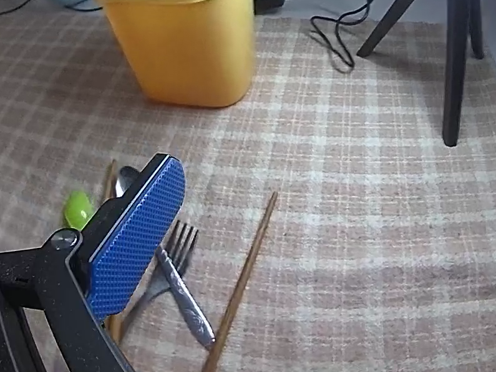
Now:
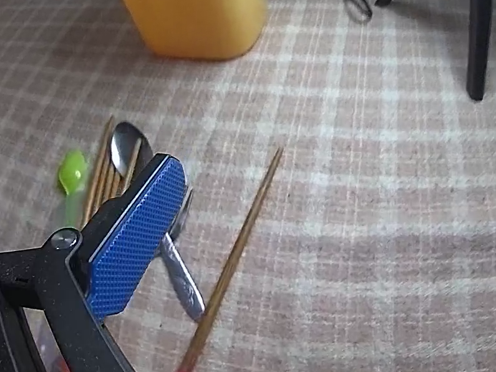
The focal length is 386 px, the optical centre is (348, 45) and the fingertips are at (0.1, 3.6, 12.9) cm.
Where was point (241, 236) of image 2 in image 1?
[244, 271]
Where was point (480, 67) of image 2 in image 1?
[455, 113]
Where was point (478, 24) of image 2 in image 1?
[453, 74]
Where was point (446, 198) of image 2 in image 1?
[425, 234]
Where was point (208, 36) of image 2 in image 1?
[203, 86]
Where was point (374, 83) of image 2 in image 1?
[358, 131]
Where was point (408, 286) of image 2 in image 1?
[395, 311]
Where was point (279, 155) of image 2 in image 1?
[274, 198]
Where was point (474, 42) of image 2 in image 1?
[449, 91]
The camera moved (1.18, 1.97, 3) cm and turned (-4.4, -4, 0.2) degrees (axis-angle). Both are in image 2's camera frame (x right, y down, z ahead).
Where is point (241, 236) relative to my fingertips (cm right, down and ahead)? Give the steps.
Match in image 1: (244, 271)
Lens distortion: too large to triangulate
Depth by eye ≈ 21.8 cm
Right of the camera ≈ -6.9 cm
Down from the camera ≈ 12.2 cm
Offset = (right, down, depth) - fingertips = (-6.9, 12.2, 21.8) - (0.1, 3.6, 12.9) = (-7.0, 8.6, 8.9) cm
Between the fingers? no
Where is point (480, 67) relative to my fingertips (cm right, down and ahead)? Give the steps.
Match in image 1: (455, 113)
Lens distortion: too large to triangulate
Depth by eye ≈ 29.7 cm
Right of the camera ≈ 10.6 cm
Down from the camera ≈ 1.8 cm
Offset = (right, down, depth) - fingertips = (10.6, 1.8, 29.7) - (0.1, 3.6, 12.9) = (10.5, -1.8, 16.8) cm
Between the fingers? no
